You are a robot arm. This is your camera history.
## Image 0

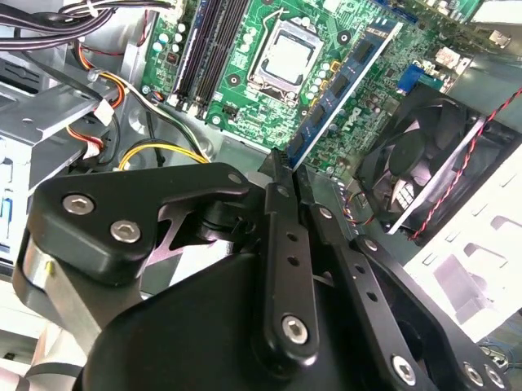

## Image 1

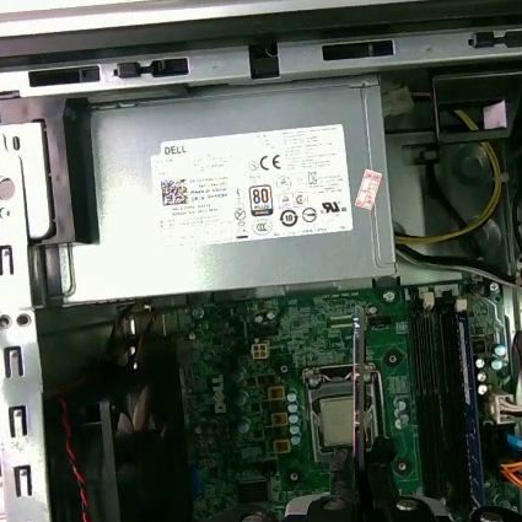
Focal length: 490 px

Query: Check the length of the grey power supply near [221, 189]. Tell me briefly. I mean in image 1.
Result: About 0.115 meters.
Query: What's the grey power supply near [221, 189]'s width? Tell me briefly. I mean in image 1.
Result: About 0.080 meters, judging by the image.
